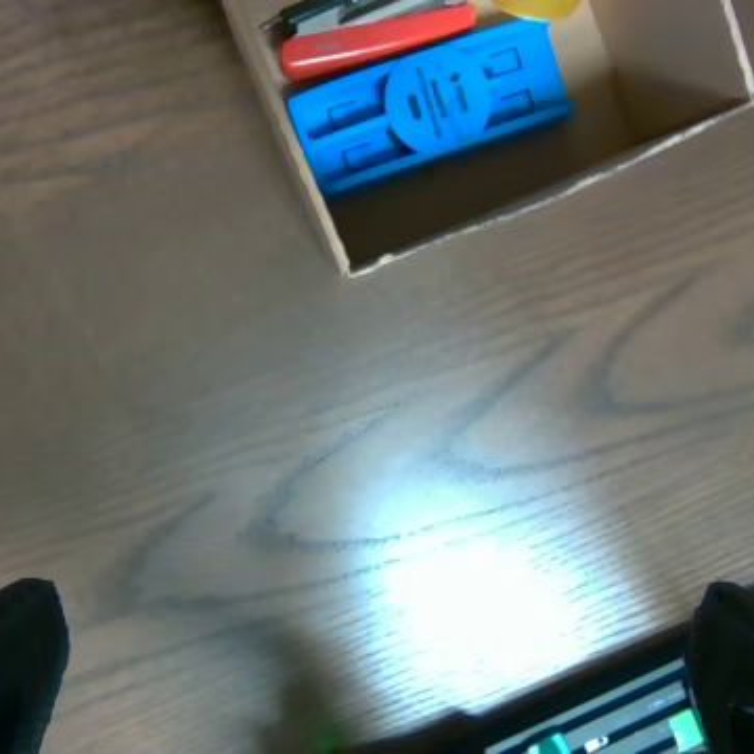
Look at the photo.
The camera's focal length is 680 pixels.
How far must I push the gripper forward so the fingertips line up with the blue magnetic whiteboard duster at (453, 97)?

around 11.7 inches

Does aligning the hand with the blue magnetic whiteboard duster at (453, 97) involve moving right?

yes

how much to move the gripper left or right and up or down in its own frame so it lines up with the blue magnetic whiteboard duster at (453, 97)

right by 1.6 inches and up by 1.9 inches

